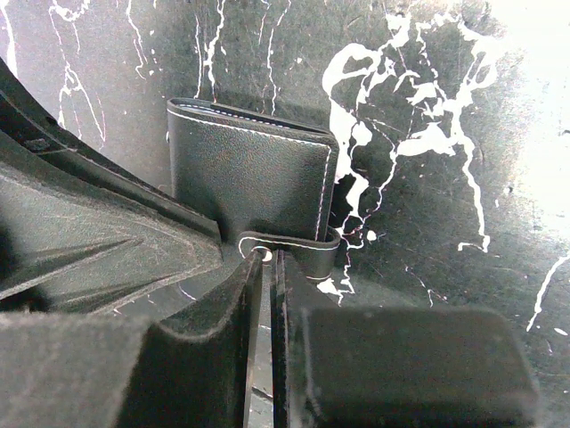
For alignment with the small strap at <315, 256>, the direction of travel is right.
